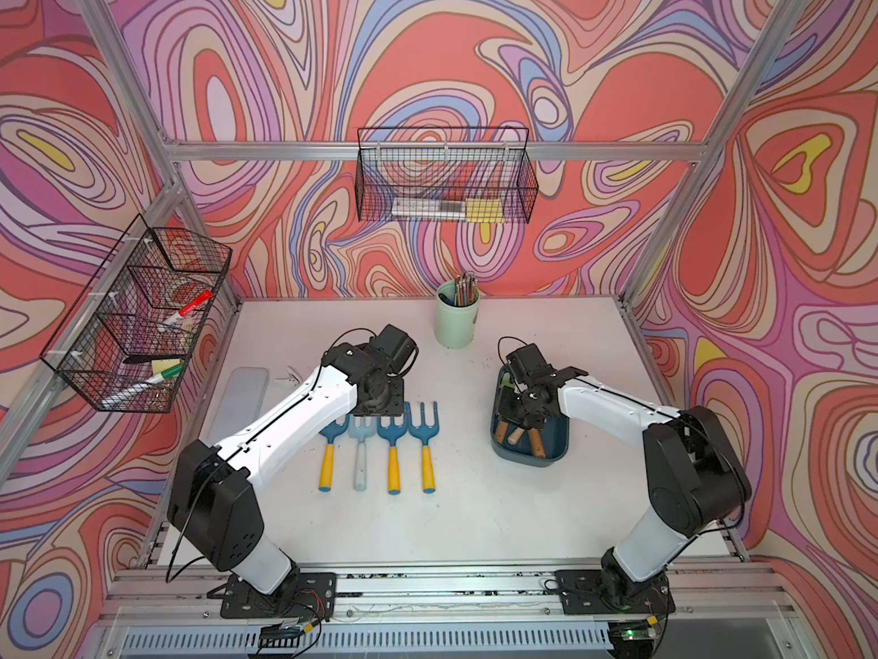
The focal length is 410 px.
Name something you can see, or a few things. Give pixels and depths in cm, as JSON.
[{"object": "yellow item in basket", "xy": [492, 208], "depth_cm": 93.6}, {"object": "green circuit board", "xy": [281, 635], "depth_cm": 71.5}, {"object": "aluminium front rail", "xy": [493, 610], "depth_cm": 74.3}, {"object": "black wire back basket", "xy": [438, 175], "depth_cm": 98.3}, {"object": "pens in cup", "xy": [465, 284], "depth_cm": 101.1}, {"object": "clear box in basket", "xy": [418, 208], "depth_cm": 83.5}]
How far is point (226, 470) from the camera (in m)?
0.46
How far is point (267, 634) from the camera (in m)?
0.72
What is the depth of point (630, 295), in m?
1.24
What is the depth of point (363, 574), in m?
0.78
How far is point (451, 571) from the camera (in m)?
0.79
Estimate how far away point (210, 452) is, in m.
0.45
